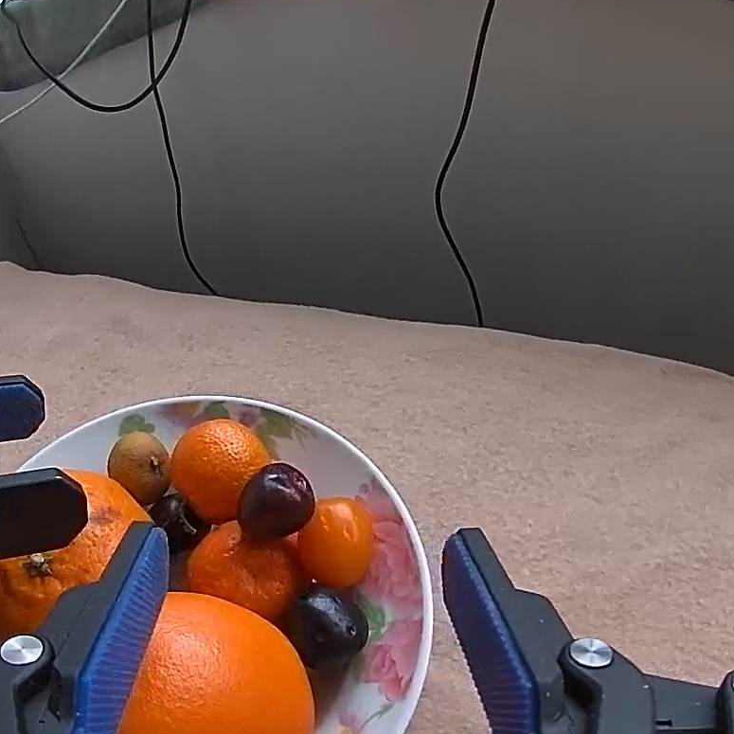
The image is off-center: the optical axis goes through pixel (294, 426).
> Please state where the oranges is relative to the camera as three numbers (x, y, z) in centimeters, using axes x right, y down, z forward.
(-2.3, 7.0, 11.2)
> pos of the plum relative to cam, x right, y down, z forward, in centimeters
(-0.6, 3.1, 16.3)
